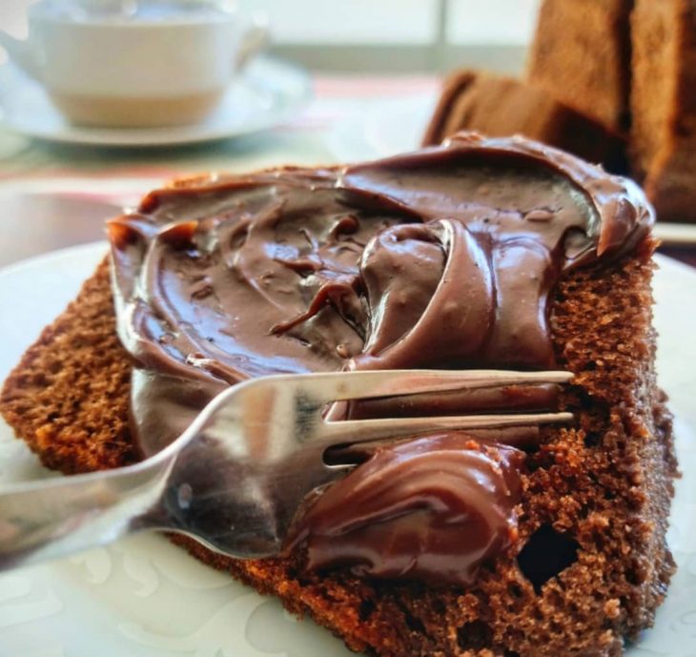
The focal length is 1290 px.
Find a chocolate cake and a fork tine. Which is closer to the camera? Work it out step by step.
Chocolate cake: pixel (522, 117), depth: about 34.8 cm
Fork tine: pixel (414, 381), depth: about 18.7 cm
Comparison: 18.7 < 34.8
Closer: fork tine
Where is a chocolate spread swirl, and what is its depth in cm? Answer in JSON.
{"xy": [369, 309], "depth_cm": 20.8}
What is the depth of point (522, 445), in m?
0.195
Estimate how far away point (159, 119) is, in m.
0.407
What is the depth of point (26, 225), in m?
0.335
